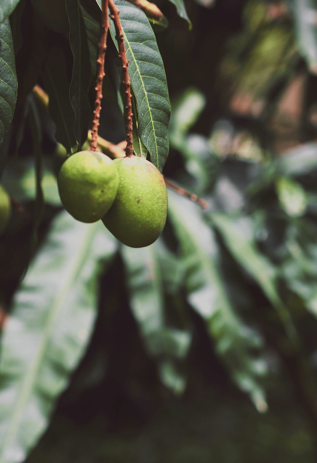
How long do you think the unripe mango at (137, 203) is? Round it.
=> Roughly 8 centimeters.
Does the woody twig at (186, 193) or the fruit cluster sit farther from the camera?
=> It would be the woody twig.
how long is the thing, the fruit cluster
Round it.
=> Roughly 10 centimeters at its longest.
